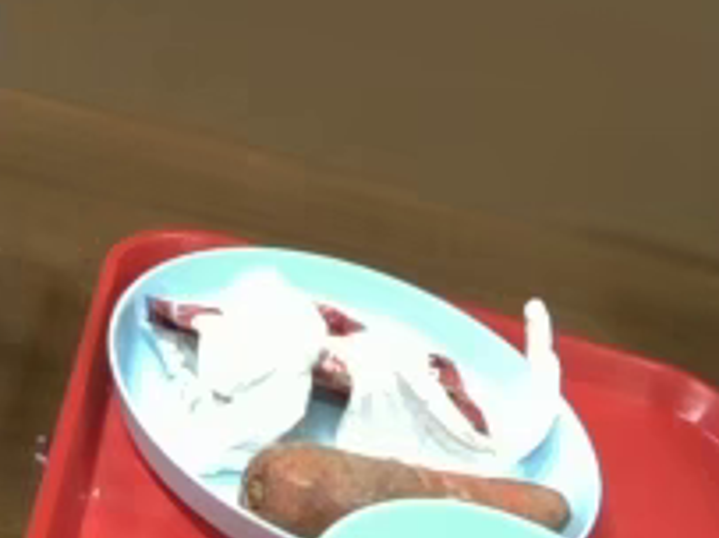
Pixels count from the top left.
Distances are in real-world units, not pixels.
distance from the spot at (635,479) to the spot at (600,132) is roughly 240 mm
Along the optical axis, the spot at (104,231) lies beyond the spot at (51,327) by 72 mm.
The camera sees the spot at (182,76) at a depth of 604 mm.
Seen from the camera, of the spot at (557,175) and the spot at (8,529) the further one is the spot at (557,175).
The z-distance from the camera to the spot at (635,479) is 477 mm.
